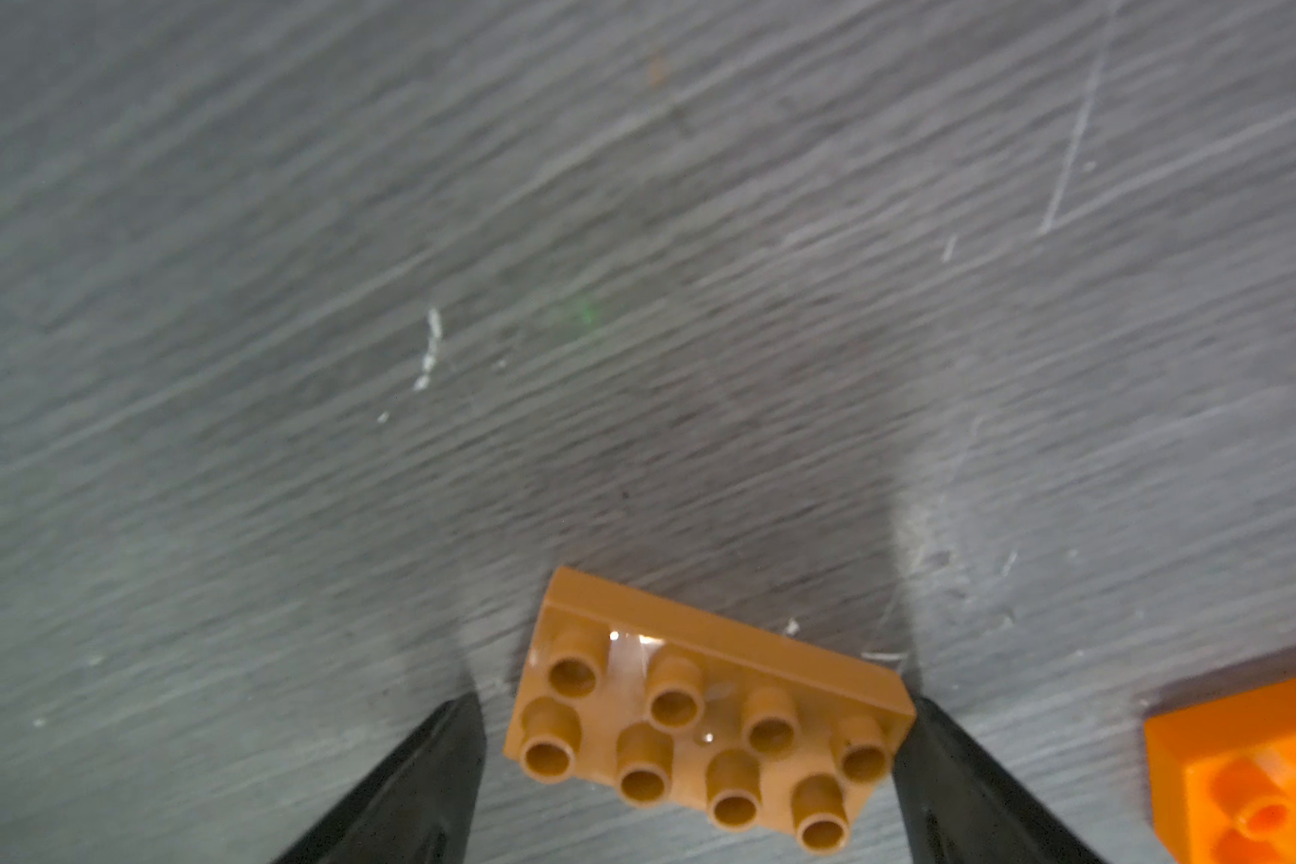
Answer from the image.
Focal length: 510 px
Work out how far the orange brick near column 673, row 704 is from the camera's viewpoint. (in metres) A rough figure will do. -> ~0.08 m
How long is the orange brick near column 673, row 704 in actual size, in metres? A rough figure will do. -> ~0.06 m
The orange brick near column 673, row 704: how wide, in metres? A rough figure will do. -> ~0.03 m
